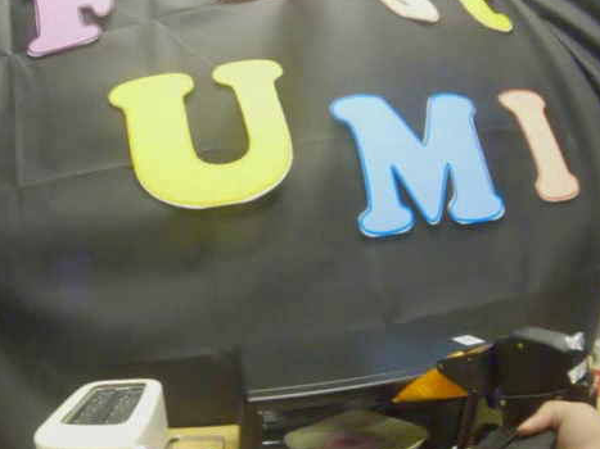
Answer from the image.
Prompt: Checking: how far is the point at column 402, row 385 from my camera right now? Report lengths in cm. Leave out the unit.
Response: 40.8

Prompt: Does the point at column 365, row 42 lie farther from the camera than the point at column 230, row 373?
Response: Yes.

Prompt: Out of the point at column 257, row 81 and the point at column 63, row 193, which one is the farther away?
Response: point at column 257, row 81

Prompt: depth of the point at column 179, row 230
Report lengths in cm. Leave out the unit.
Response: 69.7

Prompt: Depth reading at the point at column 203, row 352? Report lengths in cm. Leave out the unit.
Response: 66.5

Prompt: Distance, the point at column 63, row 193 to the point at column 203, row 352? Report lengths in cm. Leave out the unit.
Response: 42.2

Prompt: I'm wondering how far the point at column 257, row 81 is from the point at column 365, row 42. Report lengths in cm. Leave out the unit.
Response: 33.0

